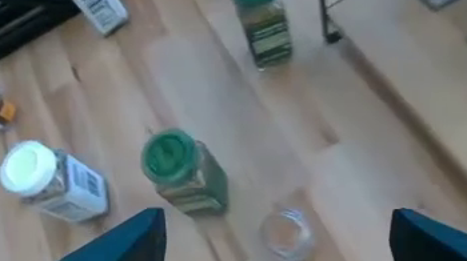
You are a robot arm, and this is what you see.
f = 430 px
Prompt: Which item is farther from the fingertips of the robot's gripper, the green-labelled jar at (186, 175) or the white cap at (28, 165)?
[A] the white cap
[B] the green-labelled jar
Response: A

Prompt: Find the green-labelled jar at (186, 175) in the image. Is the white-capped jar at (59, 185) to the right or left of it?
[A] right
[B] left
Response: B

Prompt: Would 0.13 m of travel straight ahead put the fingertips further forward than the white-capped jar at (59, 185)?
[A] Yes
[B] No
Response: B

